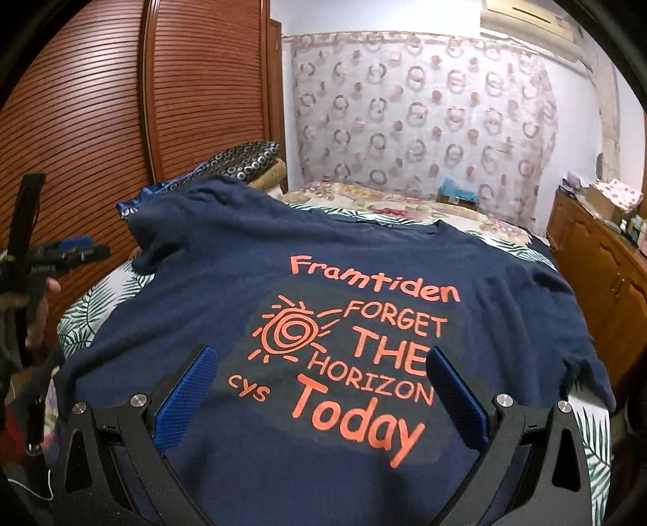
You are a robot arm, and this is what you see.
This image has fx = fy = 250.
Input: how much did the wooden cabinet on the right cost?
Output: can't tell what it cost just from a photo.
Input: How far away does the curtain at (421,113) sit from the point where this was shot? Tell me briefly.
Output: Seen from the camera, the curtain at (421,113) lies at a depth of 165.2 cm.
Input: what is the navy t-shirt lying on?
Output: it's spread out on a bed, over a sheet with a green leaf print.
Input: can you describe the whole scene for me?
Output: it's a bedroom with a dark blue printed t-shirt laid out on a bed, and two black gripper jaws with blue pads reaching in from the bottom. behind the bed there's a pale patterned curtain, with brown slatted wood on the left and a wooden cabinet on the right. a hand holding a dark device is partly visible at the left edge.
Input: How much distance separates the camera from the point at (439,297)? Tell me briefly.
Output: Seen from the camera, the point at (439,297) lies at a depth of 25.5 cm.
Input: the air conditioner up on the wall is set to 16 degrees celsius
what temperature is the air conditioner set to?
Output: it's set to 16 degrees celsius.
